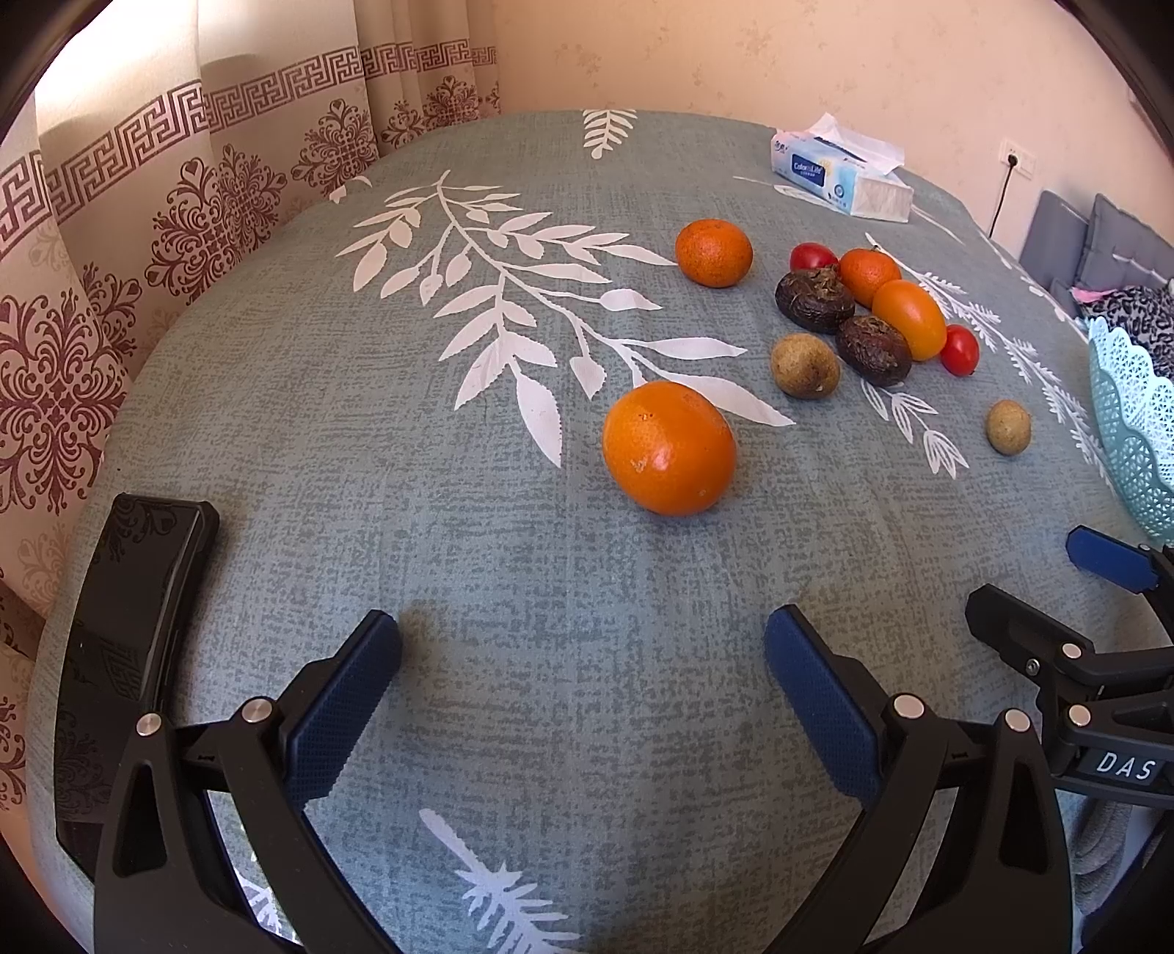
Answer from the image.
Operator: Does the big orange located at (668, 447) measure wider than 80 millimeters across? Format: JSON
Robot: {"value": false}
Operator: Which one's further back, the table located at (367, 515) or the small orange located at (712, 252)? Format: JSON
Robot: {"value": "small orange"}
